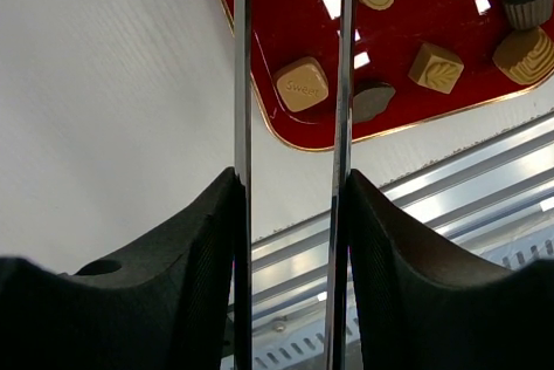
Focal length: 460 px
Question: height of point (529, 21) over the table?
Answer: It's 1.8 centimetres up.

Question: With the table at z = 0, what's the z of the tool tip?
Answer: The tips are 11.4 centimetres up.

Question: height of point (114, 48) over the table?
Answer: It's 0.0 centimetres up.

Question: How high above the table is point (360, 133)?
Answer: Its height is 1.7 centimetres.

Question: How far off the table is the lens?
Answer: It's 23.6 centimetres up.

